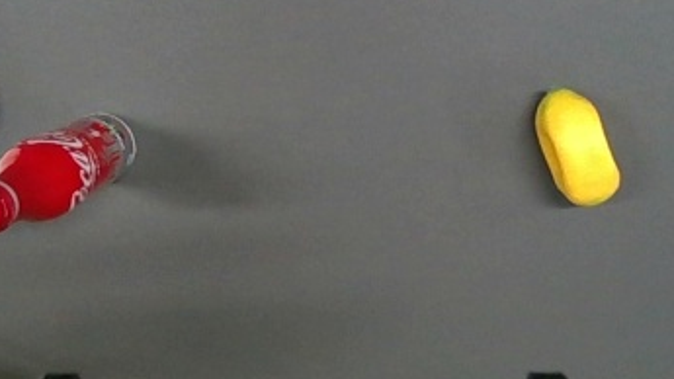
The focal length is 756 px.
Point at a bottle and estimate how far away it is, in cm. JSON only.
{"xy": [51, 178], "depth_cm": 44.6}
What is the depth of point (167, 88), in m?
0.56
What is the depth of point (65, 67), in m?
0.56
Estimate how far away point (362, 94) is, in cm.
55.7
